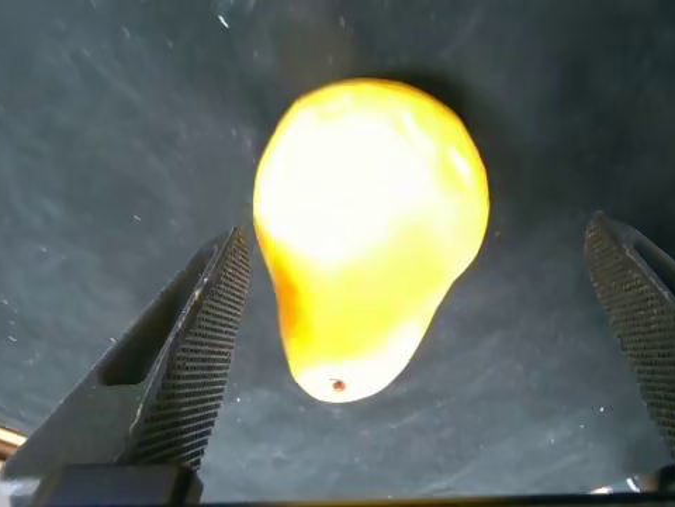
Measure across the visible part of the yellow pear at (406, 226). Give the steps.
Real size ≈ 6.1 cm
Edge pixels: (265, 261), (488, 206)
Size in the image = √((488 − 265)² + (261 − 206)²) = 230 px
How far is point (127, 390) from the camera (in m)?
0.074
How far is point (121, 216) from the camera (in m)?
0.176
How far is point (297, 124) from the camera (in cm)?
11.8
